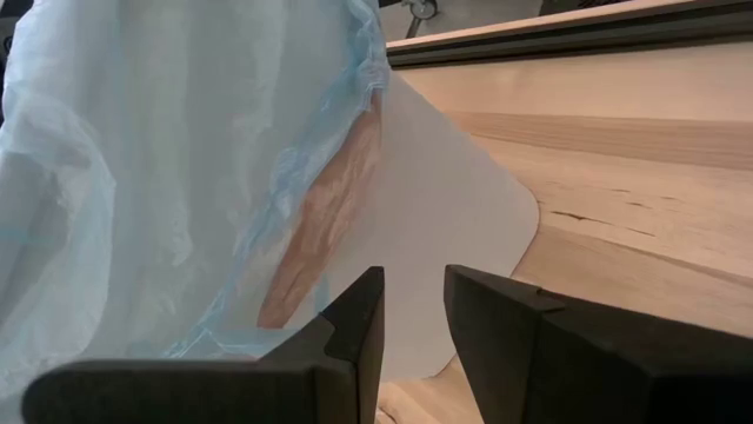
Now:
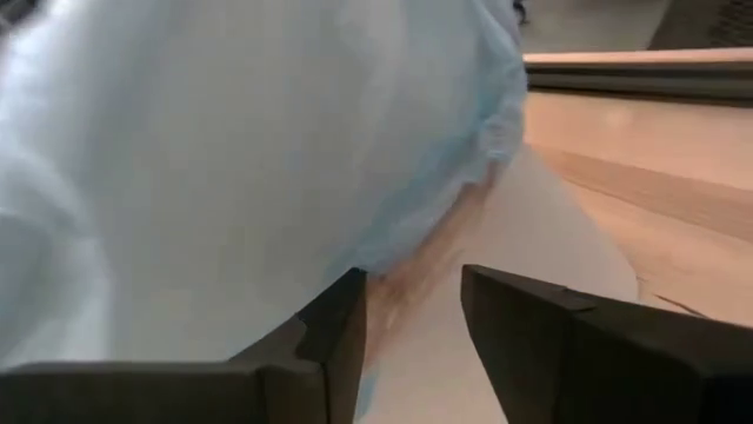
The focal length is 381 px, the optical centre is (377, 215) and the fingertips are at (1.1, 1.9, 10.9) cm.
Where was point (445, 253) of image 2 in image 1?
[359, 167]
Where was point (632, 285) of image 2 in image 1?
[534, 208]
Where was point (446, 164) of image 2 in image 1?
[336, 101]
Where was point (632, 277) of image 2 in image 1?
[533, 201]
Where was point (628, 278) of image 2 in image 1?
[530, 202]
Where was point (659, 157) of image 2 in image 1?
[543, 102]
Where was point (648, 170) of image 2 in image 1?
[536, 114]
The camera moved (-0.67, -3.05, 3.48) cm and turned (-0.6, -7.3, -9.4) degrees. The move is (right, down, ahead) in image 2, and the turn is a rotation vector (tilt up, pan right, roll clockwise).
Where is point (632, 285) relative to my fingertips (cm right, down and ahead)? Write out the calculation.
Match in image 1: (534, 208)
Lens distortion: small
Corrected for the turn = (534, 208) rotated by (0.6, 7.3, 9.4) degrees = (593, 235)
Disparity in y = 235 - 285 = -50 px
Pixels from centre = 235 - 215 = 20 px
Depth = (focal length * move down - pixels from centre * move ahead) / disparity = (381 * (-3.05) - 20 * 3.48) / (-50) = (-1162.05 - 69.6) / (-50) = -1231.65 / (-50) = 24.6 cm
Right of the camera ≈ 16.7 cm
Down from the camera ≈ 4.6 cm
From the fingertips = (right, down, depth) - fingertips = (16.7, 4.6, 24.6) - (1.1, 1.9, 10.9) = (15.6, 2.7, 13.7) cm
Between the fingers? no
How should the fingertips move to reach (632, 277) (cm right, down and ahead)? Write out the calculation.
Match in image 1: (533, 201)
Lens distortion: small
Corrected for the turn = (533, 201) rotated by (0.6, 7.3, 9.4) degrees = (594, 227)
Disparity in y = 227 - 277 = -50 px
Pixels from centre = 227 - 215 = 12 px
Depth = (focal length * move down - pixels from centre * move ahead) / disparity = (381 * (-3.05) - 12 * 3.48) / (-50) = (-1162.05 - 41.76) / (-50) = -1203.81 / (-50) = 24.1 cm
Right of the camera ≈ 16.4 cm
Down from the camera ≈ 4.0 cm
From the fingertips = (right, down, depth) - fingertips = (16.4, 4.0, 24.1) - (1.1, 1.9, 10.9) = (15.3, 2.1, 13.2) cm
Between the fingers? no
